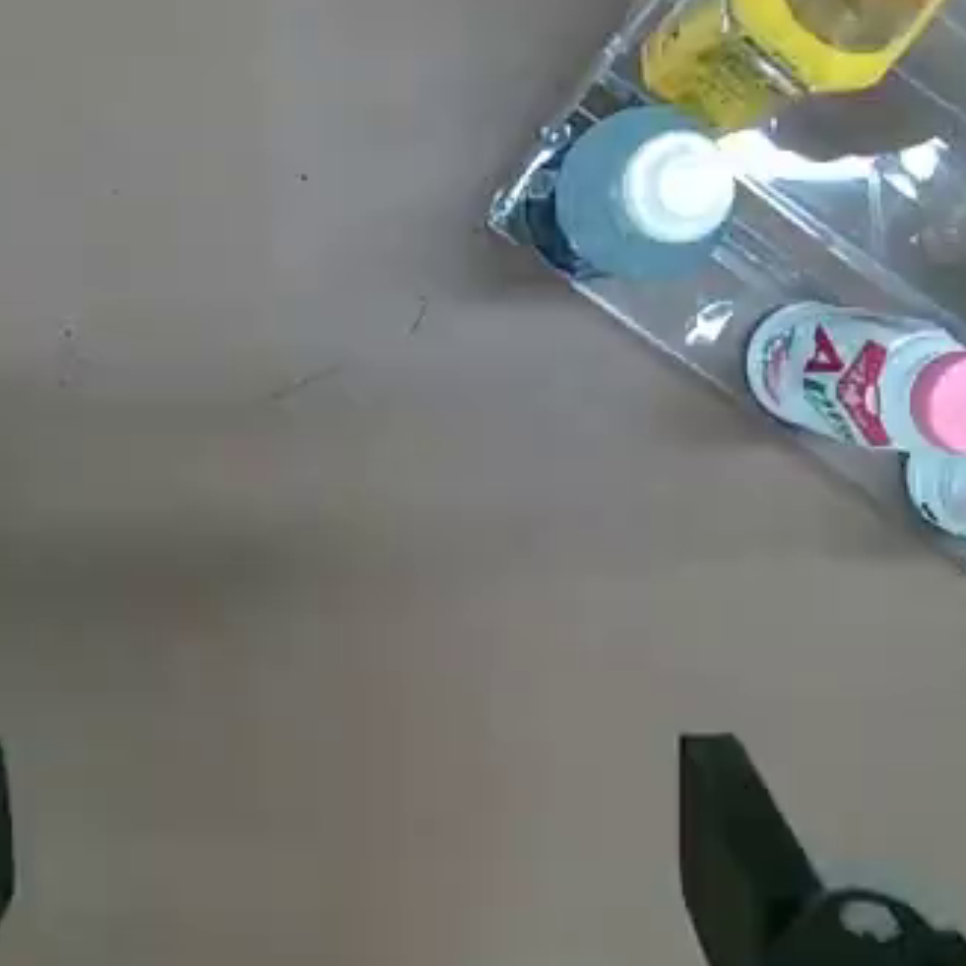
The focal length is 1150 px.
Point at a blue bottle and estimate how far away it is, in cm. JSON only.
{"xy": [633, 205], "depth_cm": 41.0}
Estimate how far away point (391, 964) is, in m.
0.660
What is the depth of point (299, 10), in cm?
61.6
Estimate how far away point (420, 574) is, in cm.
64.2
